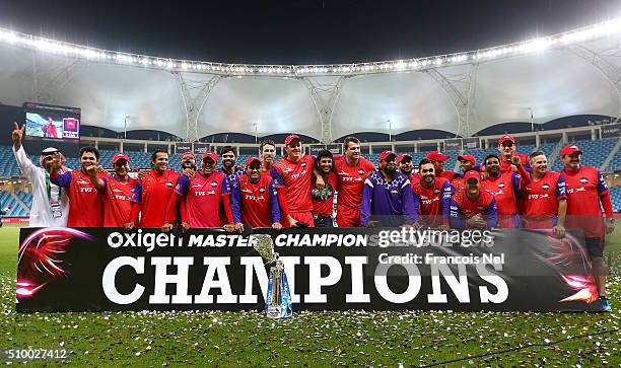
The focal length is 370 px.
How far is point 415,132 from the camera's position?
3806cm

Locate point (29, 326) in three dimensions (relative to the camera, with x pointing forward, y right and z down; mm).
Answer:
(4133, -3134, 1598)

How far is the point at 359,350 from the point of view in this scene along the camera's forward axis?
3.51 meters

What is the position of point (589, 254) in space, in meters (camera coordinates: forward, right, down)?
(4.93, 3.71, 0.95)

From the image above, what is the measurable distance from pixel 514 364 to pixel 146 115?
36952 mm

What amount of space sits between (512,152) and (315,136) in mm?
30049

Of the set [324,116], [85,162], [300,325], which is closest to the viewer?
[300,325]

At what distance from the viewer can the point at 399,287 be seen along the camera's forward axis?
15.3ft

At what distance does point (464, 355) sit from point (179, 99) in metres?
34.7

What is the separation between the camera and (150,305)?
4621mm

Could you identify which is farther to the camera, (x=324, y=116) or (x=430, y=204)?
(x=324, y=116)

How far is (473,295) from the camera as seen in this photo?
466cm

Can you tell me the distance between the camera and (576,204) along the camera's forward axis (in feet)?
17.6

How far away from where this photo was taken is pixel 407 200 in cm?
520

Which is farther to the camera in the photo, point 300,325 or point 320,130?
point 320,130

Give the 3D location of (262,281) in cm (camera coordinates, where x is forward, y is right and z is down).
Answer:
(469, -61, 123)

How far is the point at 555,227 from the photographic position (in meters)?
4.89

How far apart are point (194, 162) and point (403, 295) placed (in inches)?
155

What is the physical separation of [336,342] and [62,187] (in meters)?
4.59

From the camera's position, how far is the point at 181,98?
110ft

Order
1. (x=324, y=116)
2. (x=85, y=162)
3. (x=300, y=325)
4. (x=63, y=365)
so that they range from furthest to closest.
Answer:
1. (x=324, y=116)
2. (x=85, y=162)
3. (x=300, y=325)
4. (x=63, y=365)

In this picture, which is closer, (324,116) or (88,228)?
(88,228)

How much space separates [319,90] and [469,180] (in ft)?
96.8
